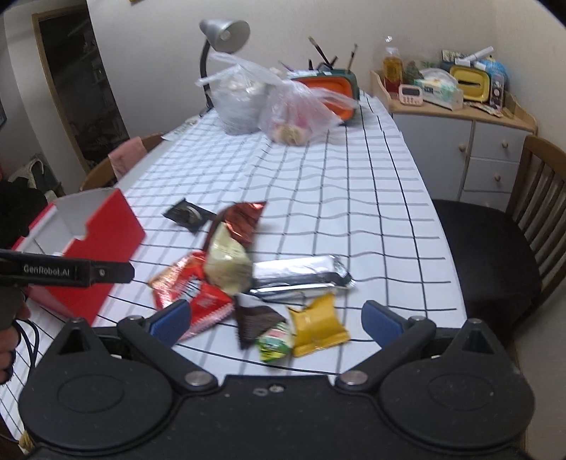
How far into the scene is the point at x=350, y=409, counting from the camera (inches)? Tell me briefly.
That's 1.8 inches.
How far into the scene is the point at x=461, y=87, counting from the camera (inches)? Tell me briefly.
That's 25.4 inches.
How far into the scene is the point at x=411, y=109, counting from the camera (inches)? Tell me briefly.
That's 25.2 inches.
How far into the scene is the point at x=441, y=252, counting from the camera (inches)? Tell me briefly.
That's 11.6 inches.
How far into the scene is the point at x=348, y=346, counting from the camera (inches)? Tell me briefly.
That's 9.4 inches.
How far into the scene is the point at x=296, y=229, counting from the camera (inches)? Tell me briefly.
That's 14.9 inches.
What's the depth to the point at x=361, y=339 (inches)? Tell me briefly.
9.5 inches, roughly.
What's the as-the-crow-flies distance from the point at x=441, y=252 to the point at x=361, y=339 (inches)? Tell me briefly.
6.4 inches
